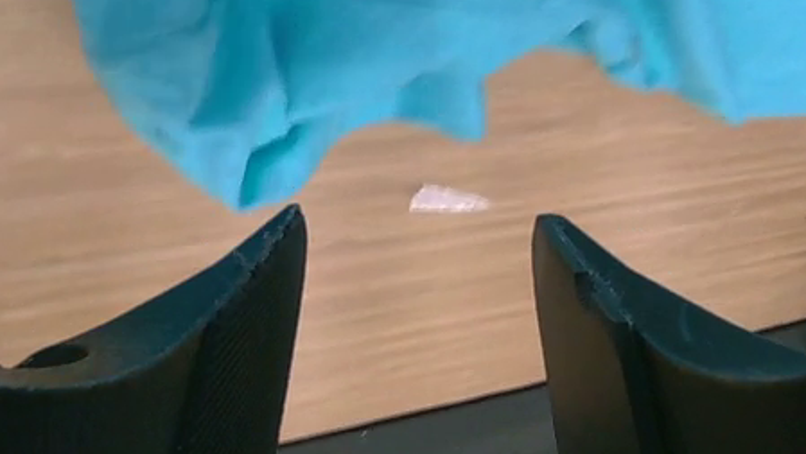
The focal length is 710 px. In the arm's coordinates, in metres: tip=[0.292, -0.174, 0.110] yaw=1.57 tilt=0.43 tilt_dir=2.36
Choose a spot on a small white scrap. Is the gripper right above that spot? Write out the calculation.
Small white scrap: at (435, 198)
Going straight down, the gripper lands at: (354, 78)
Offset right in the image ≈ 0.035 m
Offset up in the image ≈ -0.075 m
Image right, in the arm's axes = (cos(yaw), sin(yaw)) = (cos(1.57), sin(1.57)) = (0.001, 1.000)
Image up, in the arm's axes = (-sin(yaw), cos(yaw)) = (-1.000, 0.001)
Move = offset right * image right + offset up * image up = 0.035 * (0.001, 1.000) + (-0.075) * (-1.000, 0.001) = (0.075, 0.035) m
New position = tip + move = (0.292, -0.174) + (0.075, 0.035) = (0.367, -0.139) m
Distance to move = sqrt(0.075^2 + 0.035^2) = 0.083 m
Lined up (within 0.02 m)? 0.083 >= 0.02, so no
